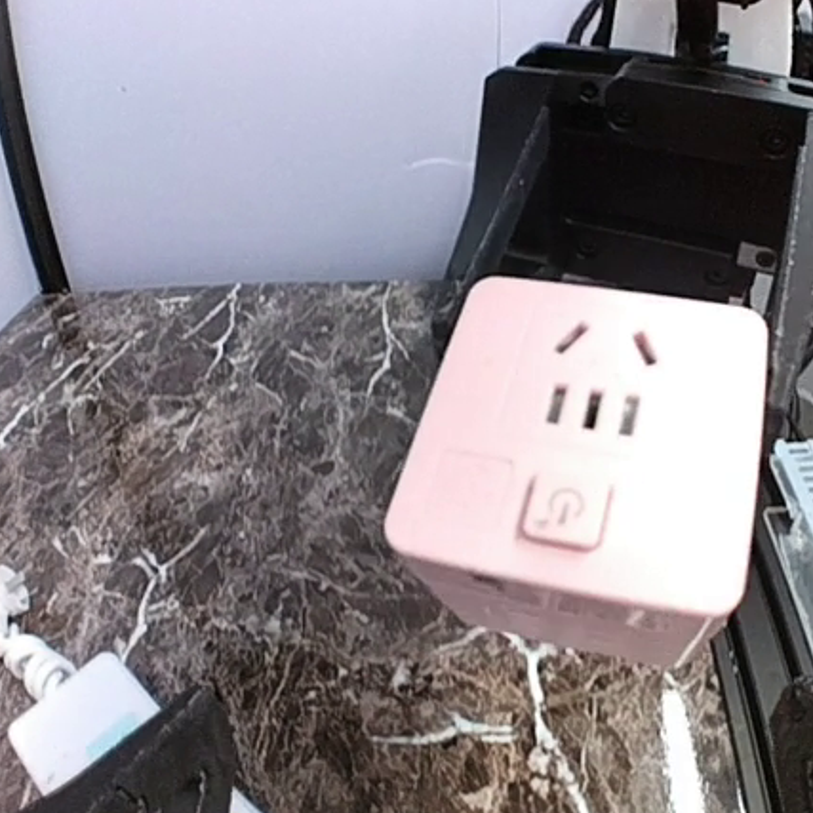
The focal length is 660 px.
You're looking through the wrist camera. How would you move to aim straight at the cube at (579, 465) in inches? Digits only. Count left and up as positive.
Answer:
(-0.4, +1.3)
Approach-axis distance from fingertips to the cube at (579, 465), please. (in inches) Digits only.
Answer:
1.1
